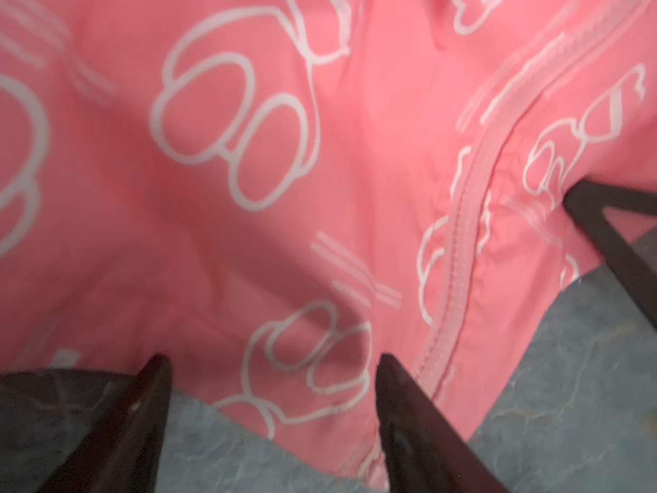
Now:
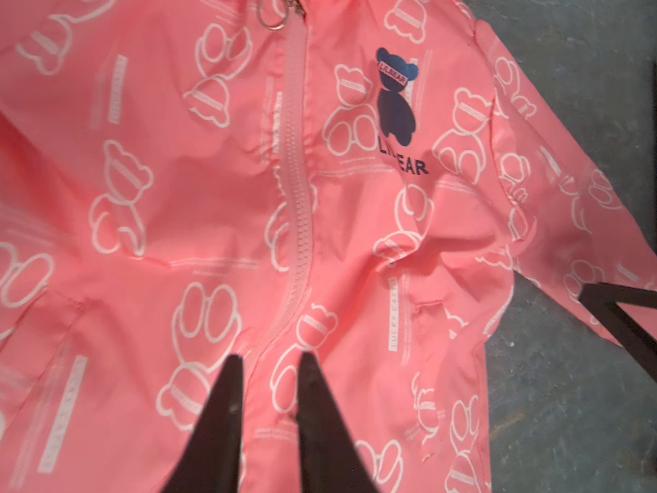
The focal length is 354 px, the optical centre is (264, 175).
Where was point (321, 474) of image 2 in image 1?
on the gripper
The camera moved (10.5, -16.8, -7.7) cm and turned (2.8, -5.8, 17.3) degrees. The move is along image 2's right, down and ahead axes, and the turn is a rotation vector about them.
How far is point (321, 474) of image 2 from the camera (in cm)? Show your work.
In image 1: it moves with the camera, so can't triangulate
Estimated depth: about 6.0 cm
